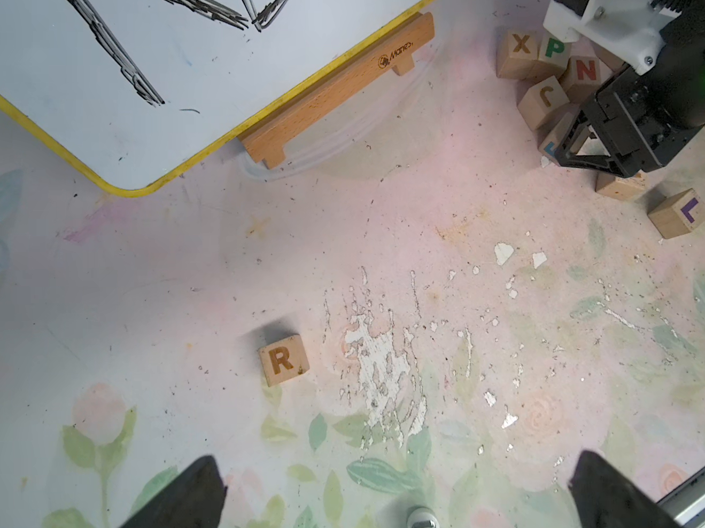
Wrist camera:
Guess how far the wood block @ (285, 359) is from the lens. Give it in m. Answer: 0.286
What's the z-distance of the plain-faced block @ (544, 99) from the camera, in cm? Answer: 33.7
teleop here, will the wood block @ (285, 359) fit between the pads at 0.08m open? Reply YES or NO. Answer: YES
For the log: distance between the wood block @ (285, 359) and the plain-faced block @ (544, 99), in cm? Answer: 31.7
